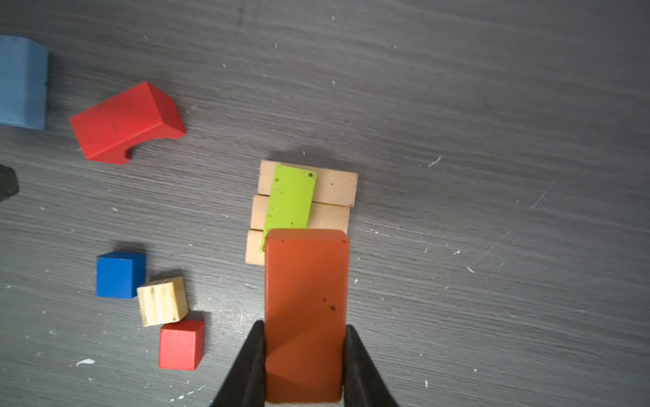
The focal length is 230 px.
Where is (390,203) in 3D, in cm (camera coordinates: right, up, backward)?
(6.1, 0.0, -18.2)

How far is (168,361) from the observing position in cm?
17.9

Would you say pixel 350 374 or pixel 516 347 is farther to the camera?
pixel 516 347

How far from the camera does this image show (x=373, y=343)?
189mm

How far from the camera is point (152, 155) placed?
184mm

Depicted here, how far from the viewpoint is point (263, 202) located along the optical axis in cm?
17.0

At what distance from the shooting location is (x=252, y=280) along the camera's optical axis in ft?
0.618

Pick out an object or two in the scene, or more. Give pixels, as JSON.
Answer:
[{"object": "pale blue block", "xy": [21, 81]}]

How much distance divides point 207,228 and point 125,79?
0.420ft

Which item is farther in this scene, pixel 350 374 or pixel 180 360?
pixel 180 360

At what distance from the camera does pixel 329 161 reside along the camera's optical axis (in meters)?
0.181

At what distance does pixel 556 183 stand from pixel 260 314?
0.255m

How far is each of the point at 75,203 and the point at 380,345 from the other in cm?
27.6

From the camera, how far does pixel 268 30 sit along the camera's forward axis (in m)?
0.176

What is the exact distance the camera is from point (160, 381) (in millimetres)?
196

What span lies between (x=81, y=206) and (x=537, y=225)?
1.212 ft

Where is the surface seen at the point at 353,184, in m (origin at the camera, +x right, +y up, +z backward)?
(0.029, 0.014, -0.168)

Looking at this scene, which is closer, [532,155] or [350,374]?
[350,374]
